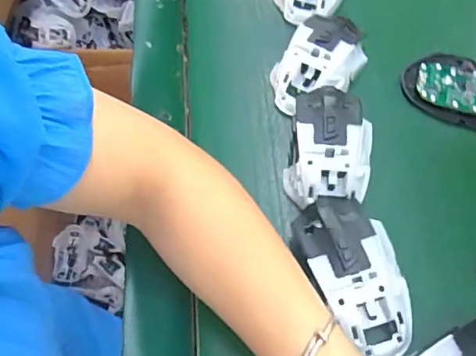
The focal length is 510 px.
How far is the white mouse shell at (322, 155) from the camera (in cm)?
41.6
